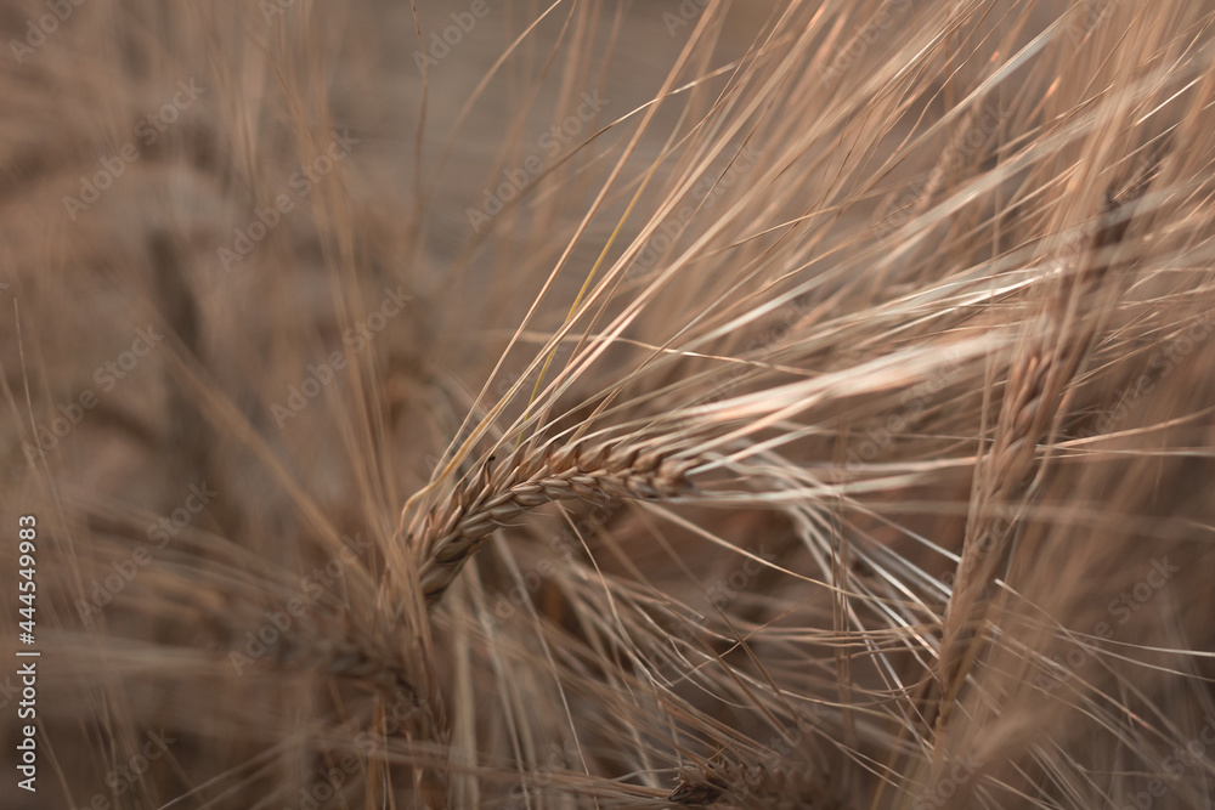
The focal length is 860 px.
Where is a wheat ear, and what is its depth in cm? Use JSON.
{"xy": [1030, 422], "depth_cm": 14.5}
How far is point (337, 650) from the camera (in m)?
0.174
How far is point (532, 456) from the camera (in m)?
0.173
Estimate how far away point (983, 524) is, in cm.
15.4
